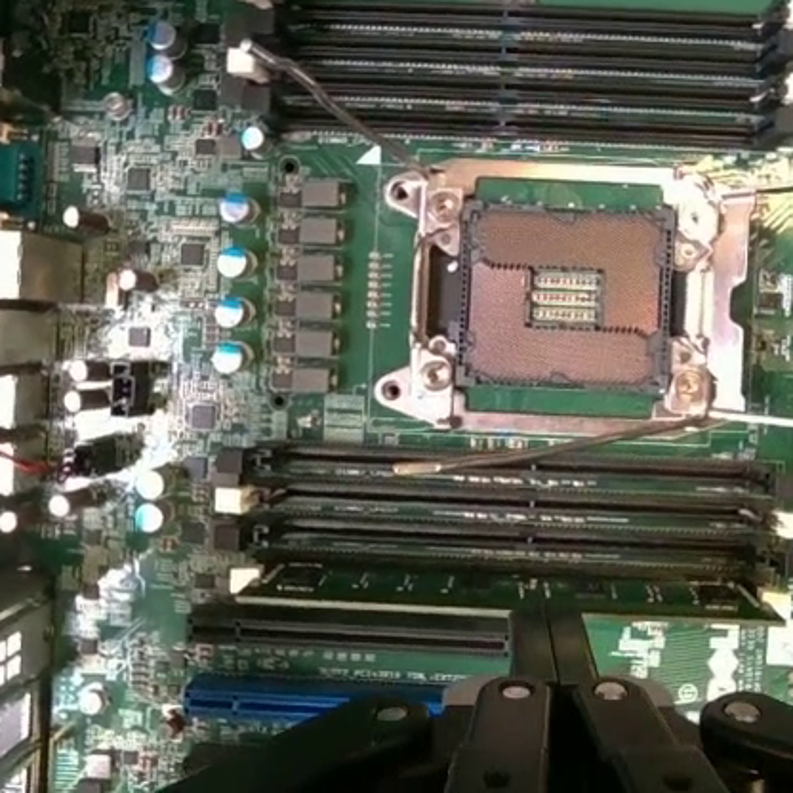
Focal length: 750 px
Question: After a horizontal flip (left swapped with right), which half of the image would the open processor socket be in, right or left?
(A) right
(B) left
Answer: B

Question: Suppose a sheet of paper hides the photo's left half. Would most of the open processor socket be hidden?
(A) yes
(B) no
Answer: B

